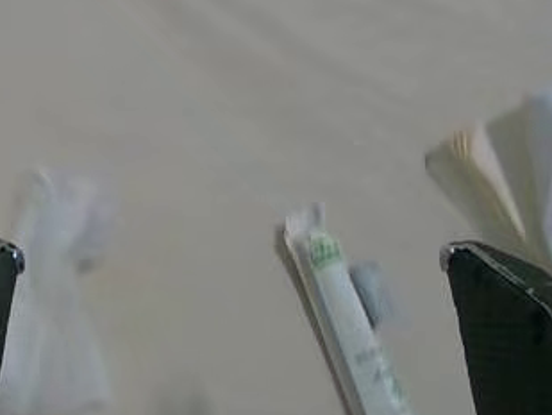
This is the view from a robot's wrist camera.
Prompt: Along the viewing direction, how far away is the crumpled white tissue seen at (52, 313)? Use inches.
Response: 11.4 inches

Prompt: Taking depth into account, what's the distance between the crumpled white tissue seen at (52, 313) and point (108, 408)? Use inches.
Response: 1.7 inches

Prompt: What's nearer the camera in this picture, point (329, 147) or point (108, 408)?
Response: point (108, 408)

Prompt: Point (374, 364) is how far from the camera? Use inches.
Response: 11.7 inches

Prompt: How much depth separates point (499, 394) from point (456, 147)? Use inches.
Response: 10.4 inches

